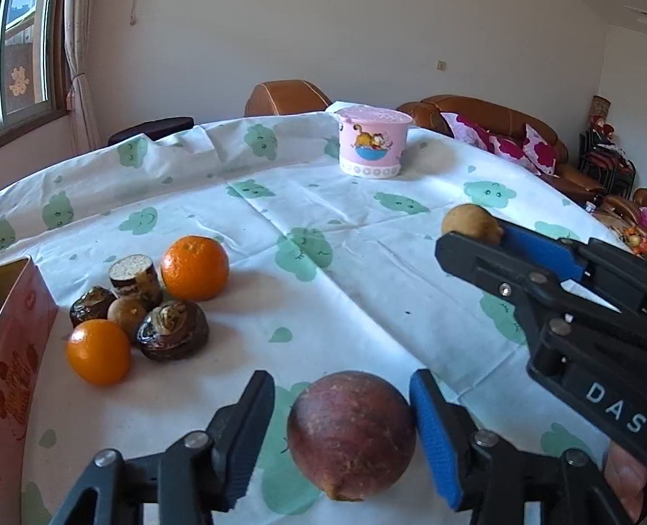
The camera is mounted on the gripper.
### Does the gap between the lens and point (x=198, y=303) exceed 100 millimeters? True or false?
True

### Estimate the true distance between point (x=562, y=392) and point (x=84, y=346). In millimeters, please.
196 millimeters

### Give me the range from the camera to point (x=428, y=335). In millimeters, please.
181 millimeters

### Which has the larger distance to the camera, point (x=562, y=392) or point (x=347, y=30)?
Point (x=347, y=30)

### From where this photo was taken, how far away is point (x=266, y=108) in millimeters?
1347 millimeters

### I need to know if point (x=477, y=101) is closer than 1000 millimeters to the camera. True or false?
False

